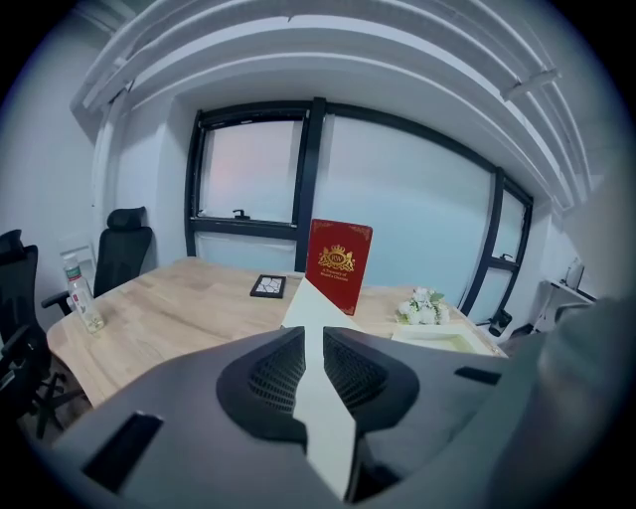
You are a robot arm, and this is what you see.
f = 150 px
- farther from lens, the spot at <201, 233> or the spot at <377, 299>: the spot at <201, 233>
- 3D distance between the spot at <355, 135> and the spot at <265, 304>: 43.4 inches
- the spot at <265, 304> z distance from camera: 17.5 inches
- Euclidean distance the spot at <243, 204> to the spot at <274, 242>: 13.6 inches
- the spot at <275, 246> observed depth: 40.0 inches
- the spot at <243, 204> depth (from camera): 37.7 inches
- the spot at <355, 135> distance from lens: 32.6 inches
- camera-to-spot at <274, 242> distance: 39.8 inches
